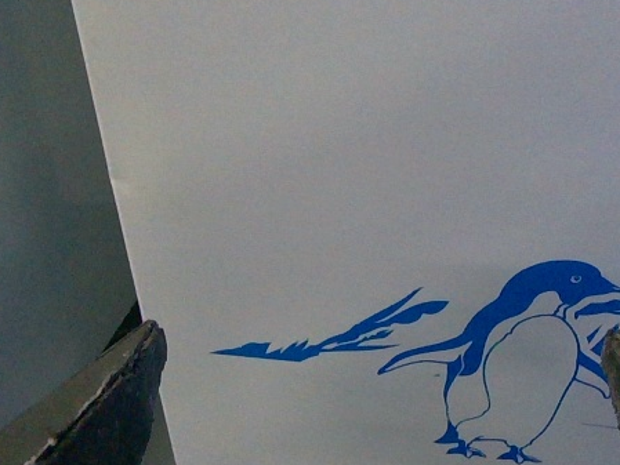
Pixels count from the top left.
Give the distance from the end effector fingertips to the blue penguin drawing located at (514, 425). 0.195 meters
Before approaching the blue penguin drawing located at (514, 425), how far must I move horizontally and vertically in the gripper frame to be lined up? right 0.078 meters; down 0.144 meters
